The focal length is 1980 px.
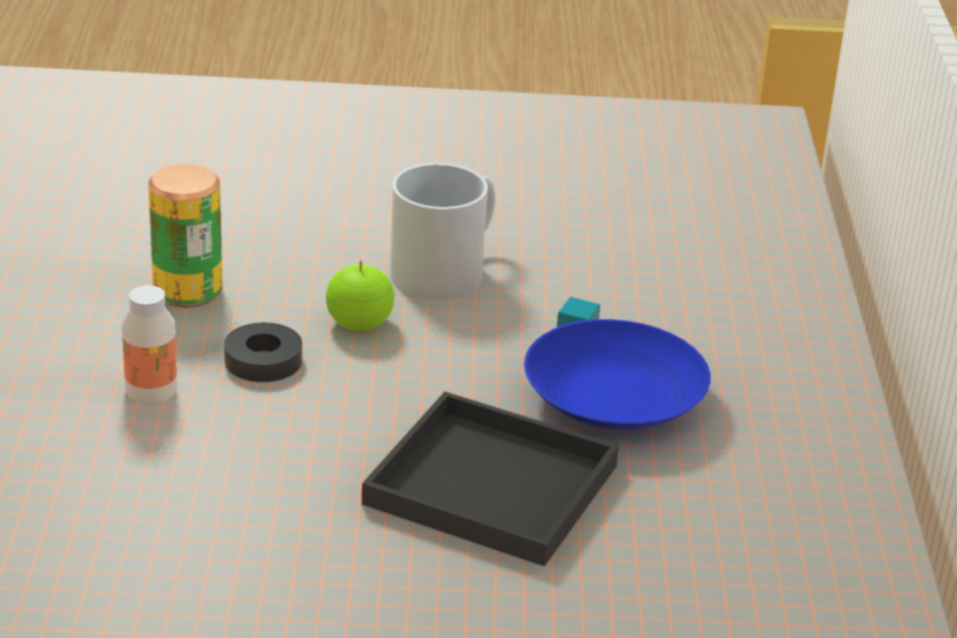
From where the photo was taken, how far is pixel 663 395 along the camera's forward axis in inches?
69.94

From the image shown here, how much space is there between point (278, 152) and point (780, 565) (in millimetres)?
812

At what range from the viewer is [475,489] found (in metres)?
1.646

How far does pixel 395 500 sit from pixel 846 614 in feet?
1.212

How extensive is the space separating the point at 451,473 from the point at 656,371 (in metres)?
0.244

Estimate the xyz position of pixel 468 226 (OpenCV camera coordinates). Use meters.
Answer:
(-0.010, -0.087, 1.869)

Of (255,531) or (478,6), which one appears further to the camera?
(478,6)

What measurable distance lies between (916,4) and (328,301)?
0.633 metres

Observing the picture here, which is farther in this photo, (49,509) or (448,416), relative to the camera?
(448,416)

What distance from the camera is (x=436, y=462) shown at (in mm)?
1676

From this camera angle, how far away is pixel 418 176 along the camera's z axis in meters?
1.922

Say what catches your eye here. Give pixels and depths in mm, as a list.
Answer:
- tray (491, 478): 1661 mm
- bowl (617, 373): 1803 mm

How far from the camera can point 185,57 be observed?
4.020 metres

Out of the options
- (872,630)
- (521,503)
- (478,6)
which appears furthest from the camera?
(478,6)

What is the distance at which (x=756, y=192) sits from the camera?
211.7 cm

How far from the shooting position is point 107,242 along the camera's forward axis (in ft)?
6.436

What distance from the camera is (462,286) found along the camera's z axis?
6.241 ft

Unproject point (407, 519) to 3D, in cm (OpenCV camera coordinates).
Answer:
(-5.8, 16.3, 161.2)
